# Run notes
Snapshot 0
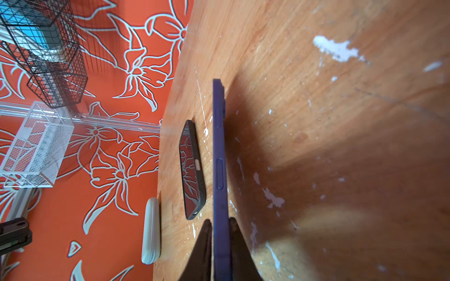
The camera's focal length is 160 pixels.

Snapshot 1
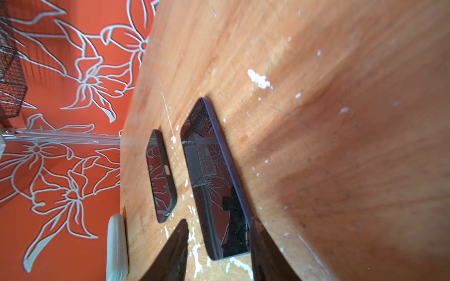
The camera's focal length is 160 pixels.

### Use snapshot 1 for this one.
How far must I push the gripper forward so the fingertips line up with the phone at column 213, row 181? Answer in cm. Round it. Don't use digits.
six centimetres

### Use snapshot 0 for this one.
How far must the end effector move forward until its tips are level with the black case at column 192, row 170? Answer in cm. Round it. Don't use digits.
thirteen centimetres

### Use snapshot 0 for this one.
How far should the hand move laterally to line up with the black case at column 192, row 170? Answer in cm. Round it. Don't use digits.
left by four centimetres

